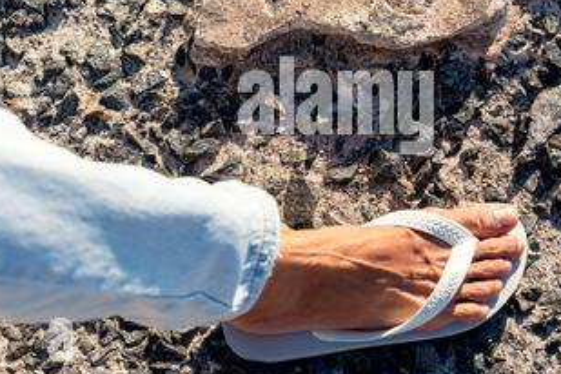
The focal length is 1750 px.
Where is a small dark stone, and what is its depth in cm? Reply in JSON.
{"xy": [554, 111], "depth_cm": 148.2}
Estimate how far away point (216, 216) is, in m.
1.237
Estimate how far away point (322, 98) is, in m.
1.496
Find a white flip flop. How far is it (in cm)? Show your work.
Pixel: (402, 331)
Edge pixels: (249, 360), (525, 240)
Apparent size = sqrt((525 - 249)^2 + (360 - 240)^2) = 301 px
Actual size: about 24.4 cm
Distance from the camera = focal length * actual size / apparent size = 1750 * 24.4 / 301 = 141.9 cm
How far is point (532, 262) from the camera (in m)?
1.460
